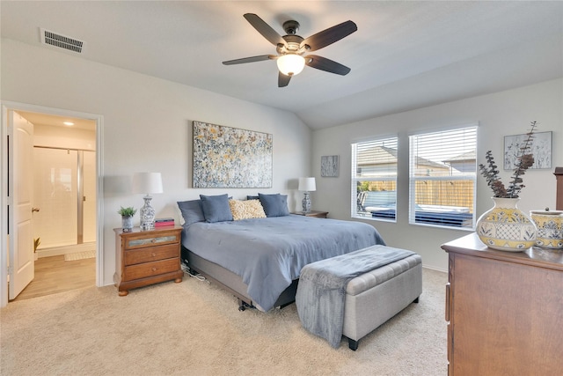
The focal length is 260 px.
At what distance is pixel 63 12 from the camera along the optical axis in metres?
2.26

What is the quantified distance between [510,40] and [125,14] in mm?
3655

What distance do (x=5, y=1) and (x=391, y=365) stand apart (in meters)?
4.05

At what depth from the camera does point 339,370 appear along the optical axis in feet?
5.71

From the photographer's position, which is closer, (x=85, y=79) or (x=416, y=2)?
(x=416, y=2)

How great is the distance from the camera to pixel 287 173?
5.25 meters

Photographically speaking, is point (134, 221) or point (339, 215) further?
point (339, 215)

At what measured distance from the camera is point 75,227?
4809mm

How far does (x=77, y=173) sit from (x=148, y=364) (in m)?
4.43

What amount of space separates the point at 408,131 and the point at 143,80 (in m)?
3.99

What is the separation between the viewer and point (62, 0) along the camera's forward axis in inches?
83.0

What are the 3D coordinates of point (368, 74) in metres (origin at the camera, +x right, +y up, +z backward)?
(1.14, 1.49, -3.45)

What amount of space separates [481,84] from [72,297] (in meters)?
5.44

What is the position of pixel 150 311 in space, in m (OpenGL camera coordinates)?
(-1.27, -1.20, -2.56)

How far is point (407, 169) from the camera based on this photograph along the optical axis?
4250 millimetres

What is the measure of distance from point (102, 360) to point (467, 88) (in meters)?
4.75

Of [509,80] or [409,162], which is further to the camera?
[409,162]

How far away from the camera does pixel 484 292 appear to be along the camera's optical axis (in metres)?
1.03

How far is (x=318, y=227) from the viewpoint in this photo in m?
3.21

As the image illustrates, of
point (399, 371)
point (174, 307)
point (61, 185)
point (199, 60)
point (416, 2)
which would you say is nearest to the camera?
point (399, 371)

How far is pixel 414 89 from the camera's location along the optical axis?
3707 millimetres

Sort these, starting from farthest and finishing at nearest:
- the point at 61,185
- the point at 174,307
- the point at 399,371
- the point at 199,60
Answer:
the point at 61,185 > the point at 199,60 > the point at 174,307 > the point at 399,371

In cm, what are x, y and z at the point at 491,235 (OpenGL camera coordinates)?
(84, -19, -105)
